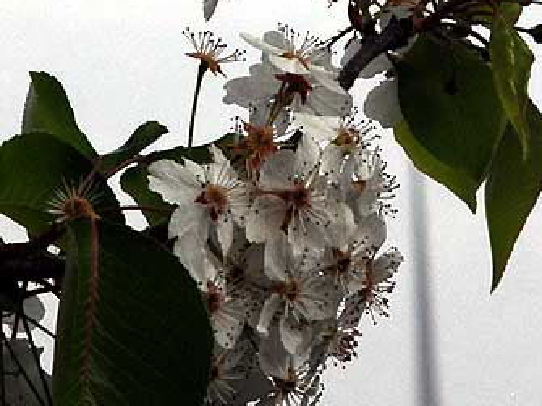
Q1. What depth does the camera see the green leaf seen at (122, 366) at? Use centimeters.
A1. 65.5

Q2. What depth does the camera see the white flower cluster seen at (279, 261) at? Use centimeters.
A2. 67.7

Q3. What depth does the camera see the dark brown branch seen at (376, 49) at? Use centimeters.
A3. 73.1

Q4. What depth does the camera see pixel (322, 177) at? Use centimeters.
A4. 69.1

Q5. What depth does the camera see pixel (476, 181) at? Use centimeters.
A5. 73.0

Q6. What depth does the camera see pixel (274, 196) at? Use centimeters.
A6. 67.9

